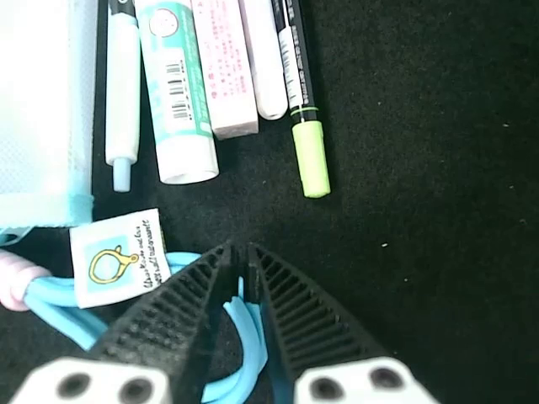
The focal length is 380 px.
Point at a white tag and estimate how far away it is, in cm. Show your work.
Position in the image: (120, 264)
Edge pixels: (73, 268), (163, 249)
Size in the image = √((163 − 73)² + (268 − 249)²) = 92 px
Physical size ≈ 3.0 cm
Distance = focal length × physical size / size in the image = 380 × 3.0 / 92 = 12.4 cm
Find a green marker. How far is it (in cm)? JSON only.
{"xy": [307, 132], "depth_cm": 13.5}
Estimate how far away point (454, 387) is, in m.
0.13
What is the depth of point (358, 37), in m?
0.14
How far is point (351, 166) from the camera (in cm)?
13.9
